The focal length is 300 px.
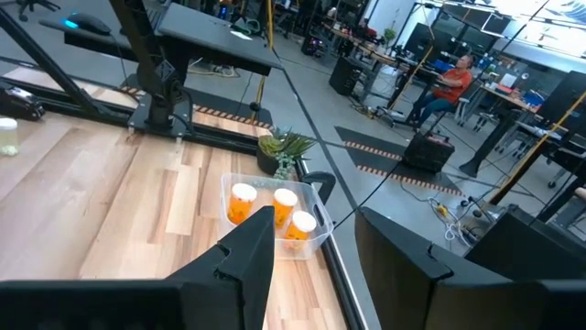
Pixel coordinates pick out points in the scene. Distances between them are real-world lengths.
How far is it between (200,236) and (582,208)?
10.606ft

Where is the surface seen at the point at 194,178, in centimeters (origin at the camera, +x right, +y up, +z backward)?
(-20.5, -2.4, -63.3)

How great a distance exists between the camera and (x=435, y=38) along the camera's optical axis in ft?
14.812

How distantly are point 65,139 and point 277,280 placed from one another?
0.501 meters

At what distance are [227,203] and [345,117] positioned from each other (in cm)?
386.6

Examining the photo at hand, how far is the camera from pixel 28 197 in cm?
45.2

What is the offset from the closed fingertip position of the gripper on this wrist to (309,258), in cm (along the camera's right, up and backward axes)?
(2.4, -15.4, -45.3)

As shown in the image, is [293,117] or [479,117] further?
[479,117]

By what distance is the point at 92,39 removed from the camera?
930 millimetres

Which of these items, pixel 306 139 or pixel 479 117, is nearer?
pixel 306 139

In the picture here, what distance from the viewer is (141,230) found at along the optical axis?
478mm

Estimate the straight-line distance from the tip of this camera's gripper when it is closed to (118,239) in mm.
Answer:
445

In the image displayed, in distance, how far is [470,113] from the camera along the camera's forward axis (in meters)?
5.257

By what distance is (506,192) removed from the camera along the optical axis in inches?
117.57

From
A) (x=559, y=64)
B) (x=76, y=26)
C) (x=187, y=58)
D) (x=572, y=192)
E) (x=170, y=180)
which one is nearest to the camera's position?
(x=170, y=180)

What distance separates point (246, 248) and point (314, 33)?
6.629 metres

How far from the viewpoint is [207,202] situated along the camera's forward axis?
58.7 centimetres

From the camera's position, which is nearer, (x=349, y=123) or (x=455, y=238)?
(x=455, y=238)

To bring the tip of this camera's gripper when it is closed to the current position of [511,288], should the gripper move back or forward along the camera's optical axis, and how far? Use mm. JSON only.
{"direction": "back", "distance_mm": 67}

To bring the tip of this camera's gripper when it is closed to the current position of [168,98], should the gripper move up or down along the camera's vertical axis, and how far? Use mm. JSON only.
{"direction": "up", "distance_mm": 171}

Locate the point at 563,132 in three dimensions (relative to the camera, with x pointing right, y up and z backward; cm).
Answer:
(224.2, 28.4, -241.4)

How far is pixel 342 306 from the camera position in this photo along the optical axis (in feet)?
1.630

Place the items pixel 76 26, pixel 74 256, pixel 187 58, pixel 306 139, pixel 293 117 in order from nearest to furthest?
pixel 74 256, pixel 306 139, pixel 76 26, pixel 187 58, pixel 293 117

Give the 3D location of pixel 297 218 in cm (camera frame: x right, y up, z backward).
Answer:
(1.2, -9.3, -53.7)

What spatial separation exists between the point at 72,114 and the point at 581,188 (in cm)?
314.1

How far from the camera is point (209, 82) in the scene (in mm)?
3354

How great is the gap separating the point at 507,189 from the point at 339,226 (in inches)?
79.70
